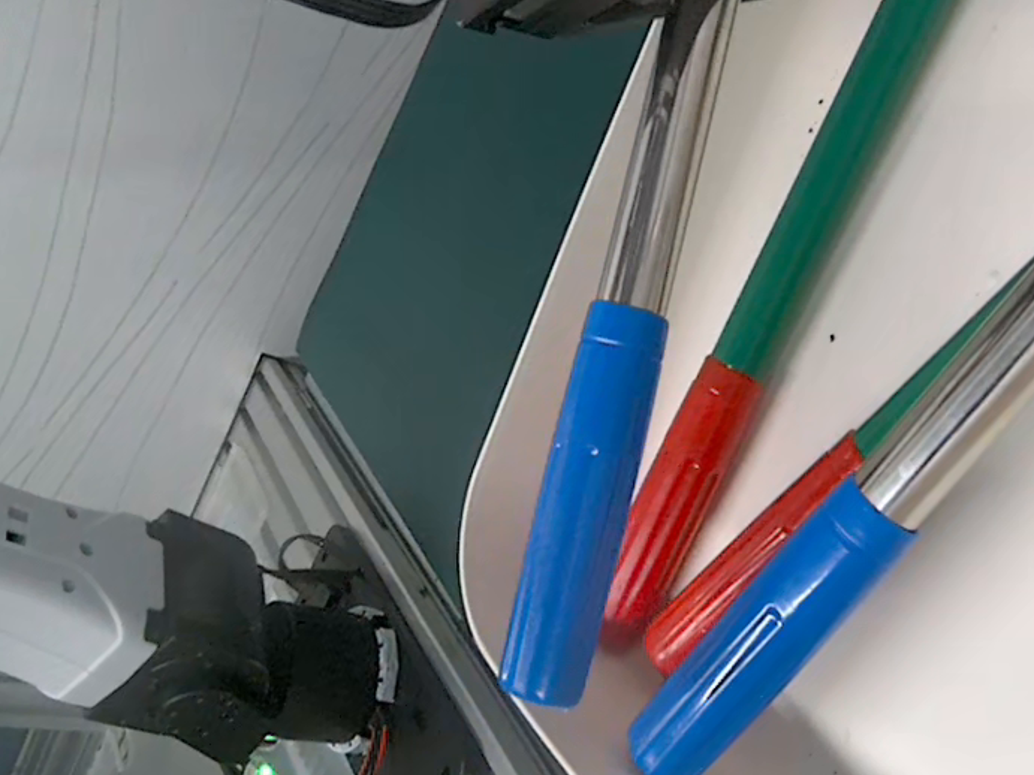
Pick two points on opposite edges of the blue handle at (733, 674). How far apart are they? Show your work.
Real size: about 10.6 cm
Edges: (646, 774), (878, 511)
Apparent size = sqrt((878 - 646)^2 + (774 - 511)^2) = 351 px
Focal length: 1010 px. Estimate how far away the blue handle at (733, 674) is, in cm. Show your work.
Depth = focal length * real size / apparent size = 1010 * 10.6 / 351 = 30.5 cm
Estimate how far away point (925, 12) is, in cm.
35.4
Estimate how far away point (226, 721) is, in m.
0.447
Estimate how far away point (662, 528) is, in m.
0.384
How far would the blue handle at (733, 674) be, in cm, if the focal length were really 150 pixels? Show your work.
Depth = focal length * real size / apparent size = 150 * 10.6 / 351 = 4.5 cm
